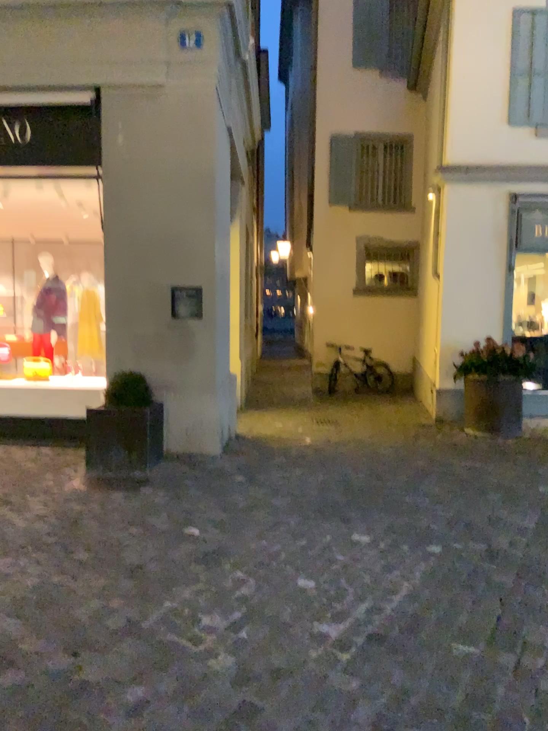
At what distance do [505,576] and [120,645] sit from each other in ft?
6.06

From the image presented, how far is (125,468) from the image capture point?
4.77 metres

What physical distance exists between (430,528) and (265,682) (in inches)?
75.0

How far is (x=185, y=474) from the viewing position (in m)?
4.77

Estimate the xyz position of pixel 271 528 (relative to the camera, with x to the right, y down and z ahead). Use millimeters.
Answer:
(-10, 1008, 3590)

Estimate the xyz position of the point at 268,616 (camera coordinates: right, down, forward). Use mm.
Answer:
(-19, 1055, 2475)

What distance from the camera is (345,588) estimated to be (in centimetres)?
277

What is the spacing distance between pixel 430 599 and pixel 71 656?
1504 mm

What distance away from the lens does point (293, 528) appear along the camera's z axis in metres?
3.60

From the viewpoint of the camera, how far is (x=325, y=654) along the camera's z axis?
2.21 m

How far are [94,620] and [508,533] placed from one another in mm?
2398

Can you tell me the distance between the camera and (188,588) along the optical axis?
2738 millimetres

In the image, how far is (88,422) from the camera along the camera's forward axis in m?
4.98

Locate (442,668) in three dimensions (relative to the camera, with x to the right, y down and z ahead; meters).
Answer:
(0.60, 1.10, 2.15)

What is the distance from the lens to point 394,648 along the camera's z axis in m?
2.26

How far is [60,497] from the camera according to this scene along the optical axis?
13.4 ft
